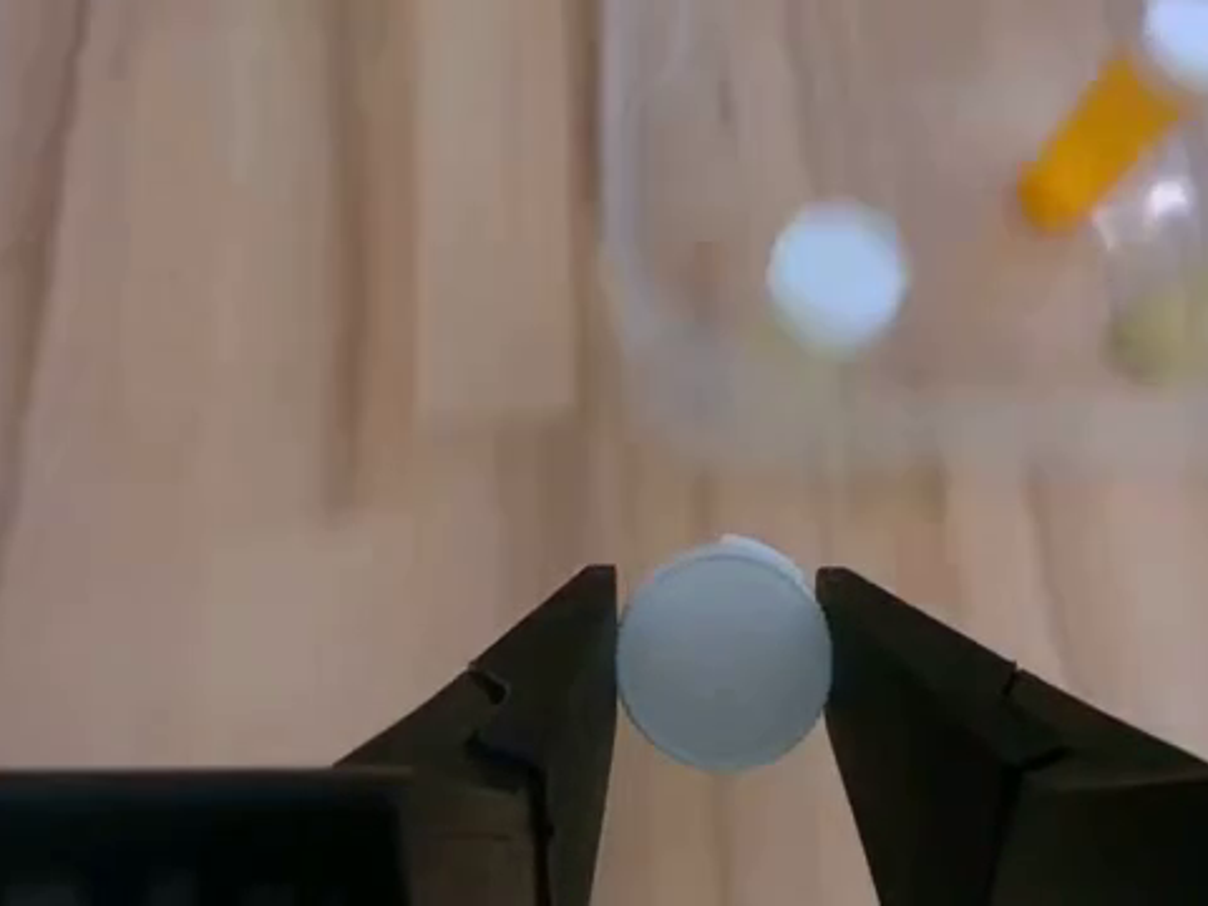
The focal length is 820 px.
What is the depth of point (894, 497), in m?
0.21
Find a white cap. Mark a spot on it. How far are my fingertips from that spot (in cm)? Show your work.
Where the fingertips would meet: at (727, 596), depth ≈ 10.9 cm
White cap: at (723, 650), depth ≈ 9.8 cm
Ahead = object depth - fingertip depth = 9.8 - 10.9 = -1.1 cm
Right of the fingertips ≈ -0.2 cm
Down from the fingertips ≈ 0.5 cm
Distance = sqrt(ahead^2 + right^2 + down^2) = sqrt((-1.1)^2 + (-0.2)^2 + 0.5^2) = 1.2 cm
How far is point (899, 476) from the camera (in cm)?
21.5
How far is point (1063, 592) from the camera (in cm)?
21.0
